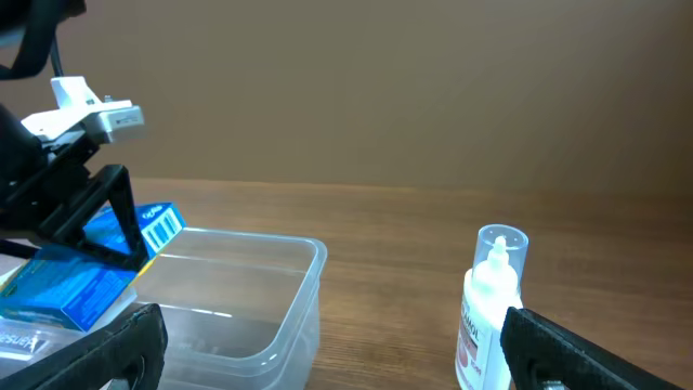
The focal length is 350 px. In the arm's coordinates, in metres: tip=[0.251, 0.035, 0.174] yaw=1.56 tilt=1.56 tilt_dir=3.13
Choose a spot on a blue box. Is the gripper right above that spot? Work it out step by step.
Blue box: pixel (66, 287)
Spot straight below the gripper: below the image
Gap right in the image ≈ -0.183 m
Gap up in the image ≈ 0.105 m
Image right, in the arm's axes = (cos(yaw), sin(yaw)) = (cos(1.56), sin(1.56)) = (0.011, 1.000)
Image up, in the arm's axes = (-sin(yaw), cos(yaw)) = (-1.000, 0.011)
Move = gap right · image right + gap up · image up = -0.183 · (0.011, 1.000) + 0.105 · (-1.000, 0.011) = (-0.107, -0.182) m
Target = tip + move = (0.251, 0.035) + (-0.107, -0.182) = (0.144, -0.147) m
Length of the move = √((-0.107)² + (-0.182)²) = 0.211 m
Lined up (within 0.02 m)? 0.211 ≥ 0.02, so no
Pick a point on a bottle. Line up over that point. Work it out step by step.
Bottle: pixel (494, 275)
Spot straight below the gripper: below the image
Gap right in the image ≈ 0.093 m
Gap up in the image ≈ 0.110 m
Image right, in the arm's axes = (cos(yaw), sin(yaw)) = (cos(1.56), sin(1.56)) = (0.011, 1.000)
Image up, in the arm's axes = (-sin(yaw), cos(yaw)) = (-1.000, 0.011)
Move = gap right · image right + gap up · image up = 0.093 · (0.011, 1.000) + 0.110 · (-1.000, 0.011) = (-0.109, 0.094) m
Target = tip + move = (0.251, 0.035) + (-0.109, 0.094) = (0.142, 0.129) m
Length of the move = √((-0.109)² + 0.094²) = 0.144 m
Already lined up (within 0.02 m)? 0.144 ≥ 0.02, so no
